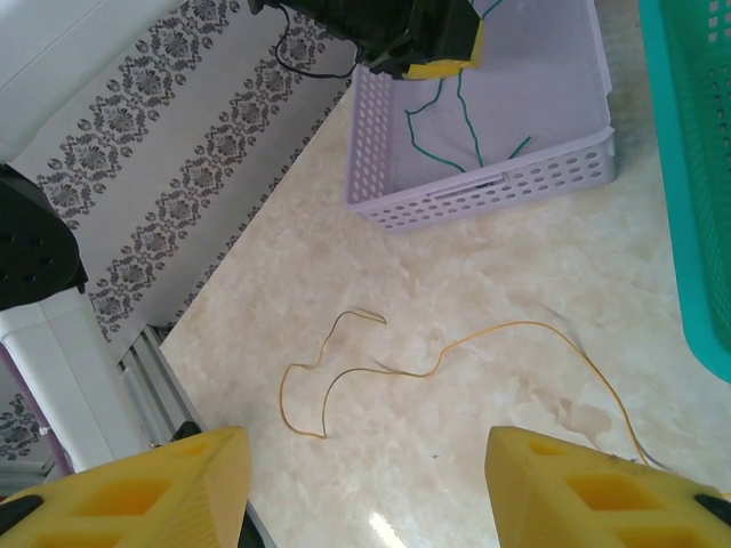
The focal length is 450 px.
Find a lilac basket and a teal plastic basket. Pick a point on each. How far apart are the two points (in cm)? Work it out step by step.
Lilac basket: pixel (541, 86), depth ≈ 48.2 cm
Teal plastic basket: pixel (687, 31), depth ≈ 37.8 cm
Gap in the image plane ≈ 8.2 cm
Depth gap = 48.2 - 37.8 = 10.4 cm
Total distance = sqrt(gap in the image plane^2 + depth gap^2) = sqrt(8.2^2 + 10.4^2) = 13.2 cm
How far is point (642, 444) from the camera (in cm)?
31.7
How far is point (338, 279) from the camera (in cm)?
53.5
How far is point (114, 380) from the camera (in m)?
0.350
